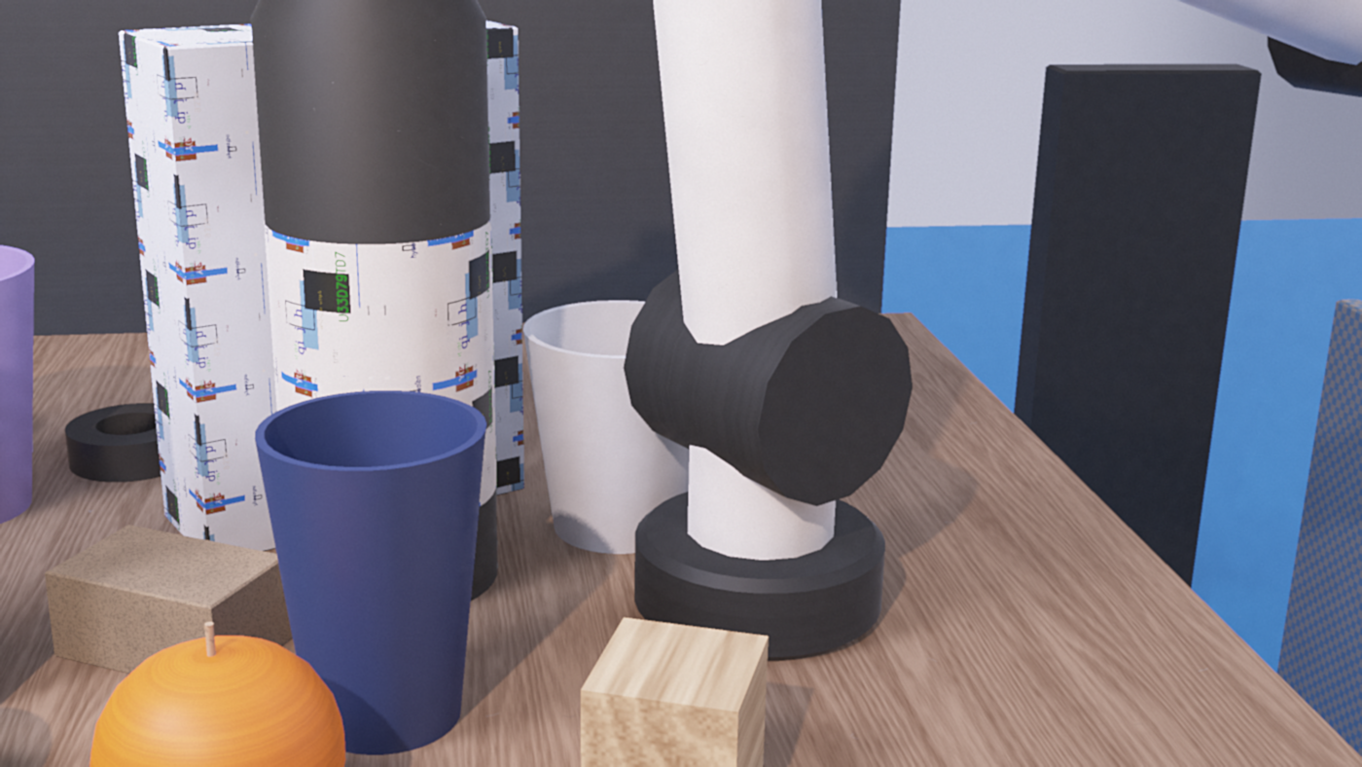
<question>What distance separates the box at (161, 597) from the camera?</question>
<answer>57.7 centimeters</answer>
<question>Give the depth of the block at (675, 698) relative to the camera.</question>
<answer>48.9 centimeters</answer>
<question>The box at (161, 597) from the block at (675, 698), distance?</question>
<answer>20.8 centimeters</answer>
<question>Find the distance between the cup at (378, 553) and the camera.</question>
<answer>51.3 centimeters</answer>
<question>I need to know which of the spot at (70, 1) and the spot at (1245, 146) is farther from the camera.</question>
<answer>The spot at (1245, 146)</answer>
